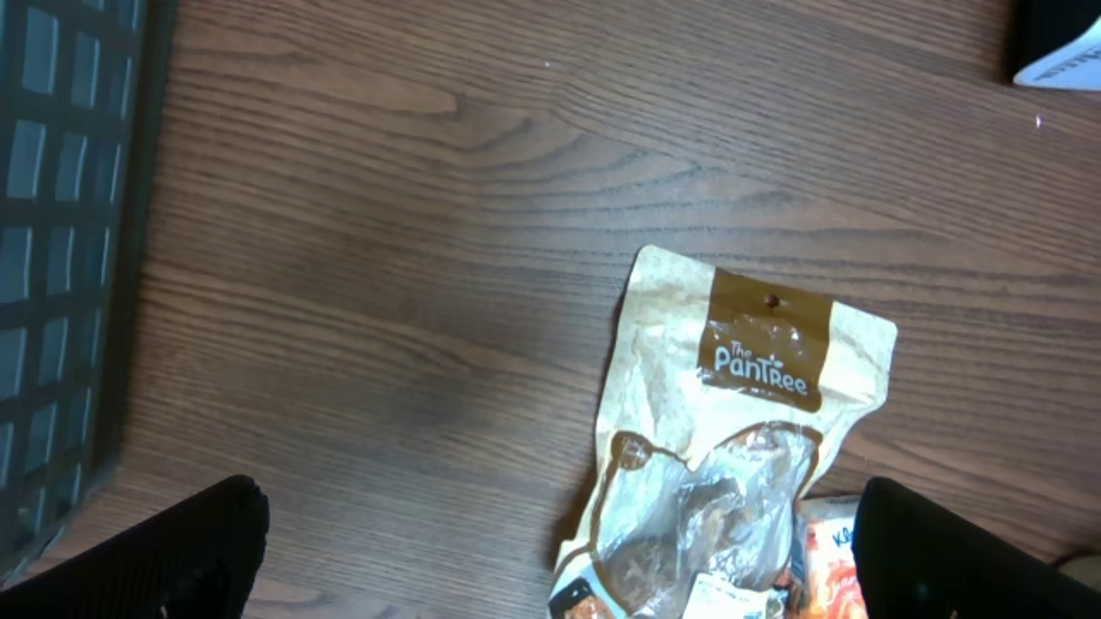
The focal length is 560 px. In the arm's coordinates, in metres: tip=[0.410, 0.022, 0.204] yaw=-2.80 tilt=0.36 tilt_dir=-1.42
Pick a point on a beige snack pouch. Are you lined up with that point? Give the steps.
Beige snack pouch: pixel (750, 367)
Where the gripper would land: (521, 333)
Gap right in the picture ≈ 0.118 m
Gap up in the picture ≈ -0.013 m
Picture right, in the arm's axes = (cos(yaw), sin(yaw)) = (cos(-2.80), sin(-2.80)) = (-0.942, -0.335)
Picture up, in the arm's axes = (-sin(yaw), cos(yaw)) = (0.335, -0.942)
Move = gap right · picture right + gap up · picture up = 0.118 · (-0.942, -0.335) + (-0.013) · (0.335, -0.942) = (-0.116, -0.027) m
New position = tip + move = (0.410, 0.022) + (-0.116, -0.027) = (0.294, -0.005) m
Length of the move = √((-0.116)² + (-0.027)²) = 0.119 m
Lined up (within 0.02 m)? 0.119 ≥ 0.02, so no
